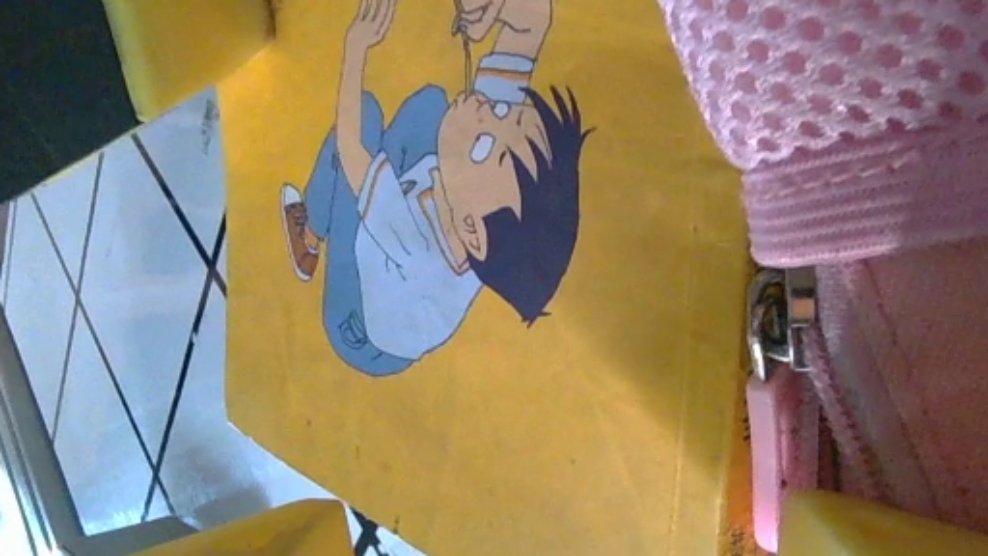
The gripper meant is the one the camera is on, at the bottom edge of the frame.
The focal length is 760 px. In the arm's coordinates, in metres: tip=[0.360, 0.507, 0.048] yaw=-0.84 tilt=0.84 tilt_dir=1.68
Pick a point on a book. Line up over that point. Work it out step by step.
Book: at (566, 421)
Going straight down, the gripper lands at: (649, 496)
Error right in the picture ≈ -0.016 m
Error up in the picture ≈ 0.008 m
Picture right, in the arm's axes = (cos(yaw), sin(yaw)) = (cos(-0.84), sin(-0.84)) = (0.667, -0.745)
Picture up, in the arm's axes = (-sin(yaw), cos(yaw)) = (0.745, 0.667)
Move = error right × picture right + error up × picture up = -0.016 × (0.667, -0.745) + 0.008 × (0.745, 0.667) = (-0.005, 0.017) m
Goal = tip + move = (0.360, 0.507) + (-0.005, 0.017) = (0.355, 0.524) m
Length of the move = √((-0.005)² + 0.017²) = 0.018 m
Lined up before the move (within 0.02 m)? 0.018 < 0.02, so yes
